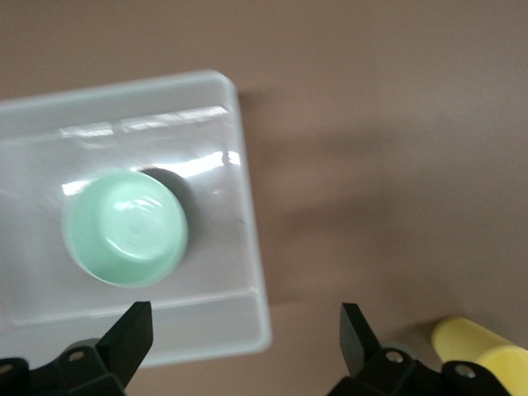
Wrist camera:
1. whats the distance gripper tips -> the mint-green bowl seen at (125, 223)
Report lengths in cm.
25.5
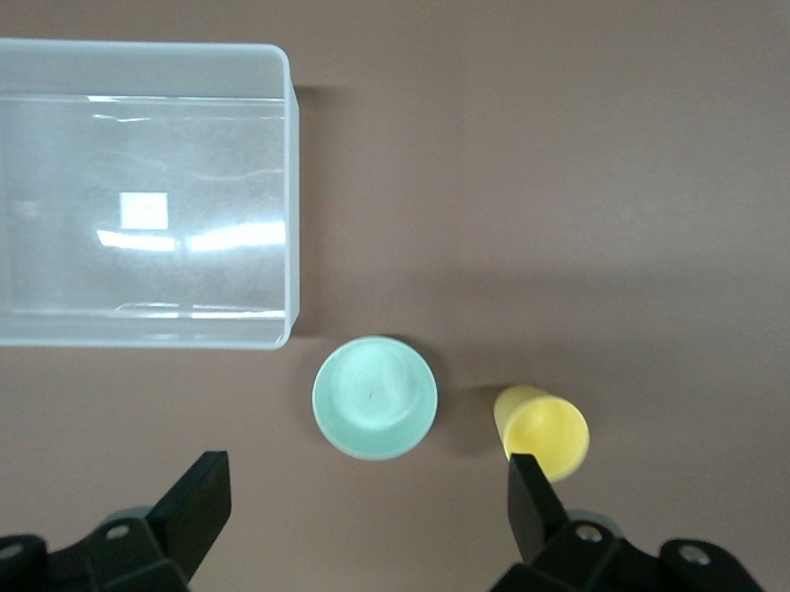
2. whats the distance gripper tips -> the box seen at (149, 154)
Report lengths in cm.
43.7
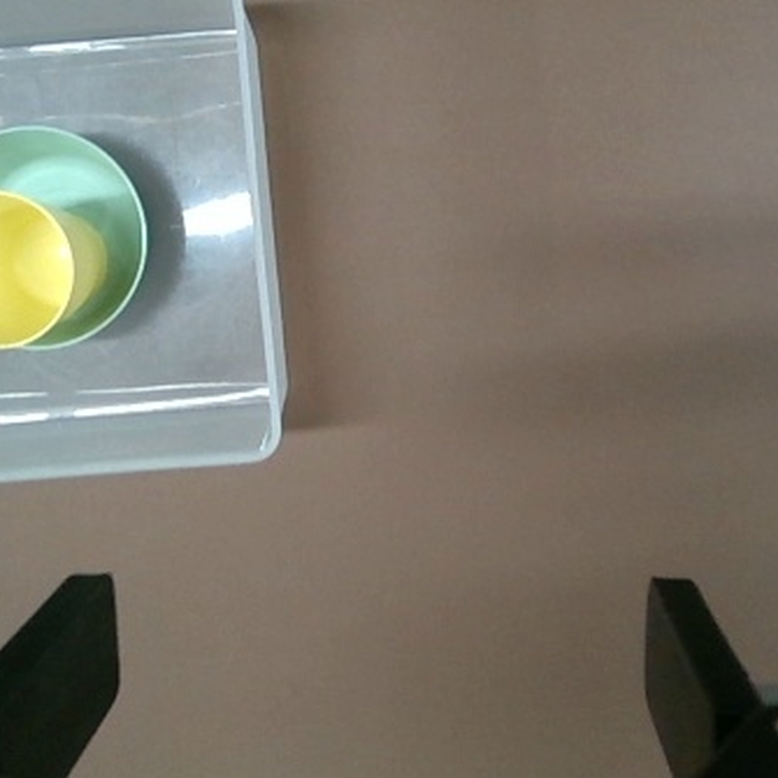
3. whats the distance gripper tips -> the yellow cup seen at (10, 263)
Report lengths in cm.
41.0
